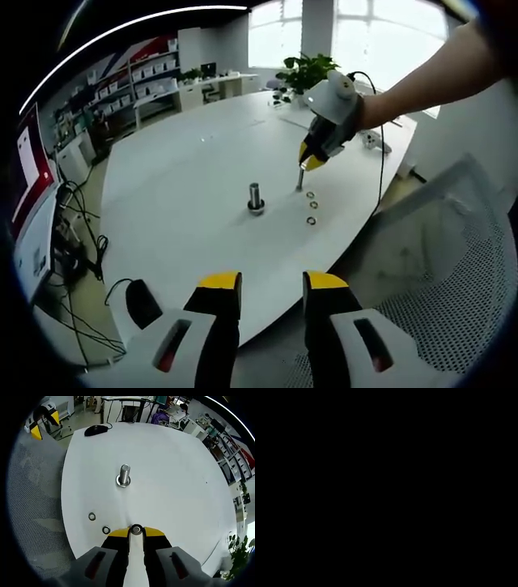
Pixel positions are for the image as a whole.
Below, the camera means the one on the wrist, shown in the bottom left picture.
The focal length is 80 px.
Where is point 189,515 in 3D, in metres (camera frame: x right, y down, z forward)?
(0.185, 0.080, 0.227)

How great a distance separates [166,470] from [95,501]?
0.807 ft

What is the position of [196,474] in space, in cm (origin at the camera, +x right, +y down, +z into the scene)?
(30.0, -7.9, 31.4)

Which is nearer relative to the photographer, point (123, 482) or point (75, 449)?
point (123, 482)

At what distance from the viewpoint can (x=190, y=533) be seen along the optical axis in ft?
0.671

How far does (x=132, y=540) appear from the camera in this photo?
0.575 feet

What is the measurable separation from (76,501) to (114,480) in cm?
12.1

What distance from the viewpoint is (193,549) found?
18.2 cm

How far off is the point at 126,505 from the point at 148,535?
0.403 ft

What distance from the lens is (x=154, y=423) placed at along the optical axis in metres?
1.471

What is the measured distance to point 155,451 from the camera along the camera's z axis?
0.999ft

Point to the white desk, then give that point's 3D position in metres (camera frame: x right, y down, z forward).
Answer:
(179, 475), at (0.174, -0.058, 0.281)

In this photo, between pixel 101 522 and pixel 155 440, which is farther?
pixel 155 440

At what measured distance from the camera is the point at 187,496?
25.3 cm

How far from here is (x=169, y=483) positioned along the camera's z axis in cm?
25.6

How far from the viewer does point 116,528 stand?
18.1 centimetres

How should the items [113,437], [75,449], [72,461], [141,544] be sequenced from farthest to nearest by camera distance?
[113,437], [75,449], [72,461], [141,544]

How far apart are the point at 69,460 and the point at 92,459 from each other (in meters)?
0.100
